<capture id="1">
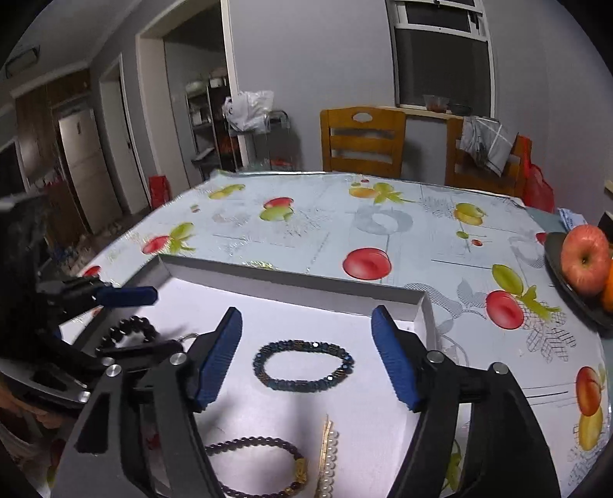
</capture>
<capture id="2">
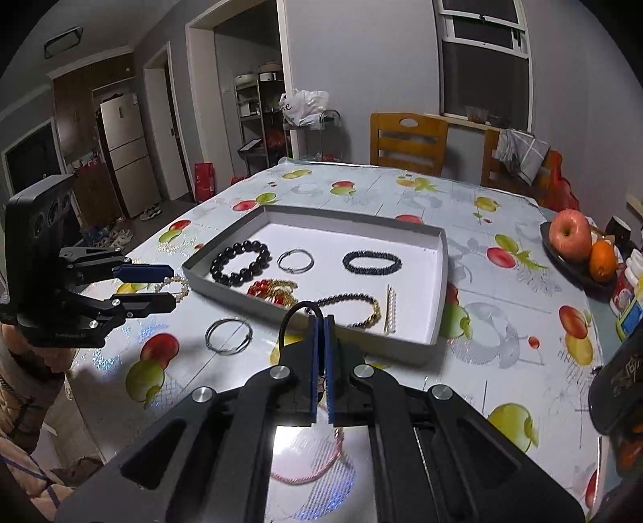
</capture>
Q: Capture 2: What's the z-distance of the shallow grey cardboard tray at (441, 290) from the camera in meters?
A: 0.229
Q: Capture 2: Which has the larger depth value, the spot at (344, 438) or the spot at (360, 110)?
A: spot at (360, 110)
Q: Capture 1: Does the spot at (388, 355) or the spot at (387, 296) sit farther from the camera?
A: spot at (387, 296)
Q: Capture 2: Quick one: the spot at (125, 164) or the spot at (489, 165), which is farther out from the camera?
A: spot at (125, 164)
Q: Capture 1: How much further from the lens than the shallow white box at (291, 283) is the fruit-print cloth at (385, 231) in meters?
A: 0.111
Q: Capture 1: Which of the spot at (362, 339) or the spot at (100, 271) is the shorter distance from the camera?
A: spot at (362, 339)
